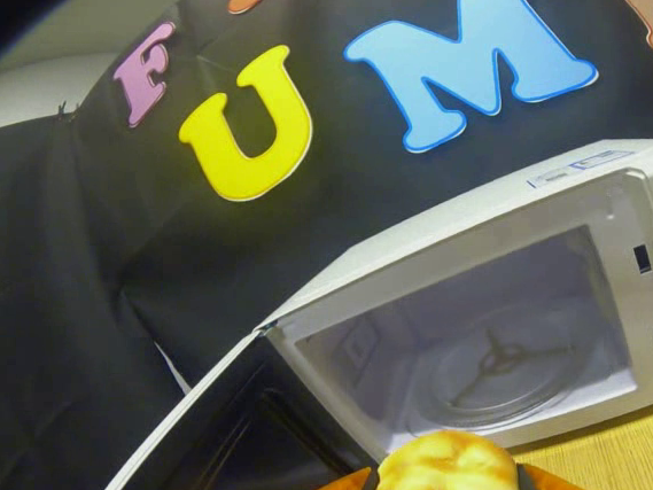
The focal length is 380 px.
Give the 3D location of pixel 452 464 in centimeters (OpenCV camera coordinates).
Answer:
(4.1, 9.0, 10.7)

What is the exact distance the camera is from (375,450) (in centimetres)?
30.5

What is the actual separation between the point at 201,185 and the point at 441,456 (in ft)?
2.534

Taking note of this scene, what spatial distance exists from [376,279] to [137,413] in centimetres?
83.4

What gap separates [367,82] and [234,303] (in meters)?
0.560

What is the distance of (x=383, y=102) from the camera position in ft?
1.981

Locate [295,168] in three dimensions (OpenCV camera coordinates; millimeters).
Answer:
(-64, -164, 691)

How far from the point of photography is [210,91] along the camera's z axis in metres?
0.738

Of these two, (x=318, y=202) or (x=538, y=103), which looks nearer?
(x=538, y=103)

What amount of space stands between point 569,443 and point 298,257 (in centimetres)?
58.1

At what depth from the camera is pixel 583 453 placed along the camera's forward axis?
0.209m

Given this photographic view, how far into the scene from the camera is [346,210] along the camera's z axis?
0.670m

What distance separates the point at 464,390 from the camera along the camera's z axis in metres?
0.340

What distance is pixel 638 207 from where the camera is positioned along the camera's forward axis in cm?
16.6

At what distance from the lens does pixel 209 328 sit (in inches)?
32.96

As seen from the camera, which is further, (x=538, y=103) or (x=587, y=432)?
(x=538, y=103)

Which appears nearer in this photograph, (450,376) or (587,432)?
(587,432)

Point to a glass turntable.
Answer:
(496, 367)
